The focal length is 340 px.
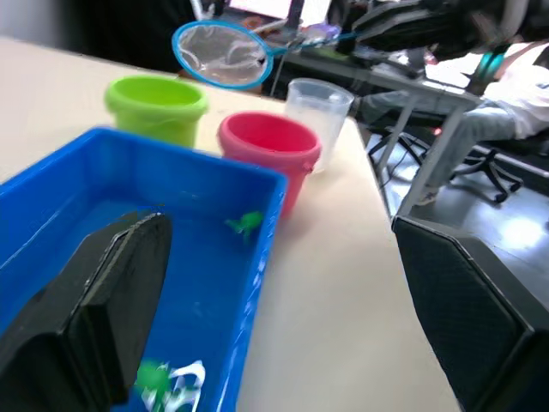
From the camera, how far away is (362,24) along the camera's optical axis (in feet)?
0.930

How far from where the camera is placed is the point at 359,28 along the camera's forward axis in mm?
289

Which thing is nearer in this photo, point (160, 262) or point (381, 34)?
point (160, 262)

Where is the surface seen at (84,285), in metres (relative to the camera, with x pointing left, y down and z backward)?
(0.033, 0.013, -0.057)

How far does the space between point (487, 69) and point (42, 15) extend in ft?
4.047

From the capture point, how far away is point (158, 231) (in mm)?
84

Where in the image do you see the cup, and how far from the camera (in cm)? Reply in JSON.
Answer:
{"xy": [316, 106], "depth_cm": 42.3}

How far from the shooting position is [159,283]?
0.284 feet

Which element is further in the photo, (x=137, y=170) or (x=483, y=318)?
(x=137, y=170)

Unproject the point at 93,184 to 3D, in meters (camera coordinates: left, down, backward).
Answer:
(0.165, -0.020, -0.302)

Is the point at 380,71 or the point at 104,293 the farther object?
the point at 380,71

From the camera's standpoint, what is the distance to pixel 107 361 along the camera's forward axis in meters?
0.060

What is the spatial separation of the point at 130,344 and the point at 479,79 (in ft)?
4.150

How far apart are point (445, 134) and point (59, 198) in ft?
4.079

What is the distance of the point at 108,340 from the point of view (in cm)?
5.9

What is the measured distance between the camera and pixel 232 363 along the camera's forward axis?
0.152 metres

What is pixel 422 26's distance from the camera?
0.258 m
